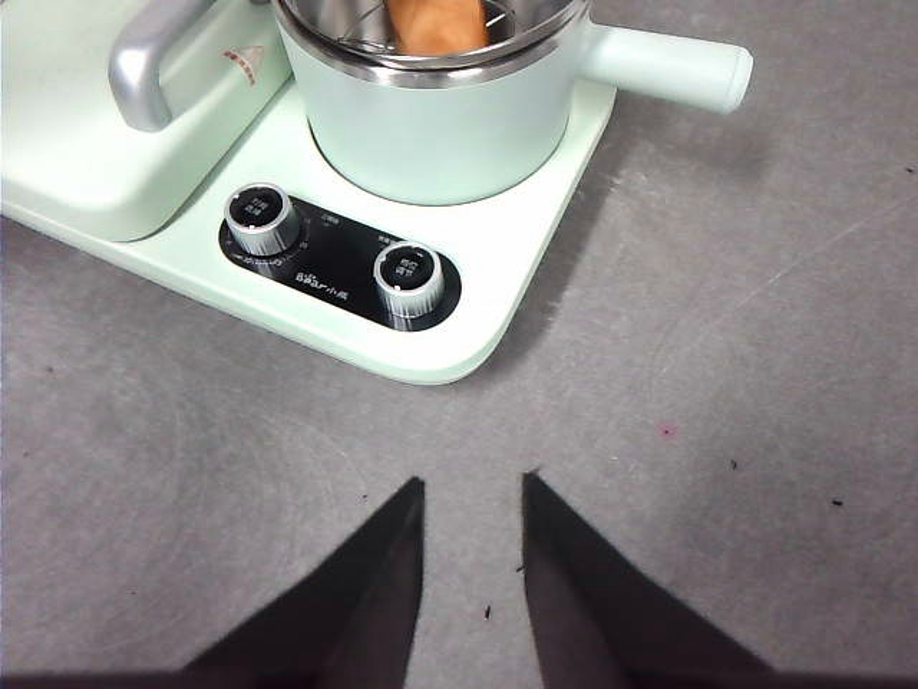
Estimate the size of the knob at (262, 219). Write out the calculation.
True size ~ 3.6 cm
Opposite edges: (246, 187), (278, 251)
Size in the image = sqrt((278 - 246)**2 + (251 - 187)**2) = 72 px
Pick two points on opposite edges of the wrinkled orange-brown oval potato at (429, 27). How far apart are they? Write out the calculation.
True size ~ 4.5 cm
Opposite edges: (395, 27), (485, 27)
Size in the image = 485 - 395 = 90 px
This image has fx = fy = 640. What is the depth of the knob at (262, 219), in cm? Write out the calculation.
Depth = focal length * true size / size in the image = 640 * 3.6 / 72 = 32.0 cm
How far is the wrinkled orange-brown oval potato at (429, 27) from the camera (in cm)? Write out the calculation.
Depth = focal length * true size / size in the image = 640 * 4.5 / 90 = 32.0 cm
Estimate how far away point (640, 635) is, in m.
0.072
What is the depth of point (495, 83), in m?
0.290
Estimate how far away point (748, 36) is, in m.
0.496
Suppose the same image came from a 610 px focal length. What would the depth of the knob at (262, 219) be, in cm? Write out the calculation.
Depth = focal length * true size / size in the image = 610 * 3.6 / 72 = 30.5 cm
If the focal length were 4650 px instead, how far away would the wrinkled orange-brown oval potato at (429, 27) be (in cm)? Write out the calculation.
Depth = focal length * true size / size in the image = 4650 * 4.5 / 90 = 232.5 cm
